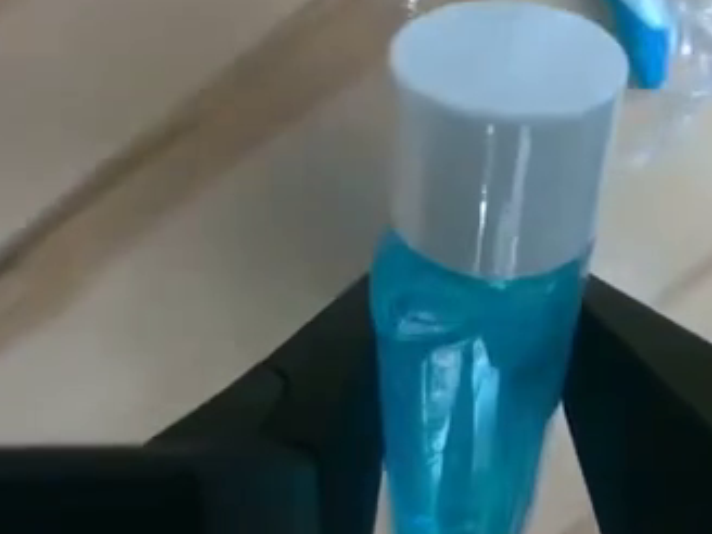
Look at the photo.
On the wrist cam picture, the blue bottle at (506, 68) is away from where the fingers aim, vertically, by 41 mm up.
